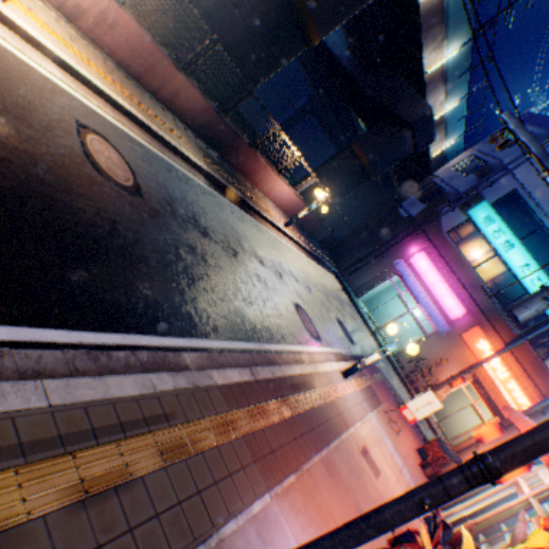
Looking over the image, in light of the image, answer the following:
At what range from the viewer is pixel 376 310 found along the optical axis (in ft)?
106

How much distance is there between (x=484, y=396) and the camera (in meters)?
25.7

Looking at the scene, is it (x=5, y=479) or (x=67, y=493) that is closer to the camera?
(x=5, y=479)

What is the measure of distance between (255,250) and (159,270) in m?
6.75

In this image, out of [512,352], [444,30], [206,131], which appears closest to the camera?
[206,131]

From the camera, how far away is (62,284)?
4.78m

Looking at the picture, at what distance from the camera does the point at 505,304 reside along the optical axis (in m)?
26.8

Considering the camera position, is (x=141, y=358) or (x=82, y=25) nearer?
(x=141, y=358)

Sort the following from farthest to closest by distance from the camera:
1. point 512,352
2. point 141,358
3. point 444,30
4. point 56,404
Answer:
point 512,352, point 444,30, point 141,358, point 56,404

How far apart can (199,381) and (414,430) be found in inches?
600

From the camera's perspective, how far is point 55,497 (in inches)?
120

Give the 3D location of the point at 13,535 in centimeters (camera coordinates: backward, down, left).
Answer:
(-267, 153, 152)

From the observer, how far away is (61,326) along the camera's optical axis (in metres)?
4.39

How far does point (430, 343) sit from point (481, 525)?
18299mm

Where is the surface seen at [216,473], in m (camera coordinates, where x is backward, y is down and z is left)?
(-4.83, 2.09, 0.61)

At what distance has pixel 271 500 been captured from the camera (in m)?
5.49

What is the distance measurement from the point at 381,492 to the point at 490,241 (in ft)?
71.1

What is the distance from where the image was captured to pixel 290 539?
5.34m

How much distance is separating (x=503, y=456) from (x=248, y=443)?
10.4ft

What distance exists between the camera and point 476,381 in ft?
85.2

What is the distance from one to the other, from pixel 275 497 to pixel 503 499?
11.1m

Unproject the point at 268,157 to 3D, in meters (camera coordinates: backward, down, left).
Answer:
(-42.90, -10.82, 0.55)
